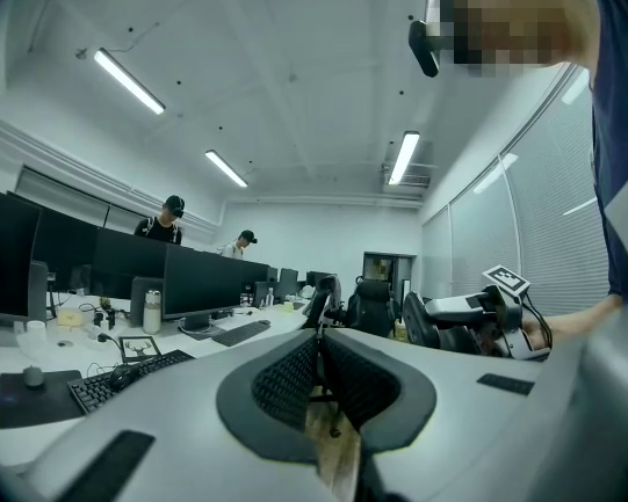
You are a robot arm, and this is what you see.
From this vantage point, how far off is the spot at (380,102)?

roughly 203 cm

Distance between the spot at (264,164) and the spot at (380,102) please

roughly 267 cm

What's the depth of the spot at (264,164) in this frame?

roughly 362 cm

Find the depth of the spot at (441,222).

roughly 249 cm

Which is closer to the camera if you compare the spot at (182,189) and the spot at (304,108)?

the spot at (304,108)

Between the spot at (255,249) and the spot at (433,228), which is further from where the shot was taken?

the spot at (255,249)

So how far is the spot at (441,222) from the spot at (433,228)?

roughly 34 cm

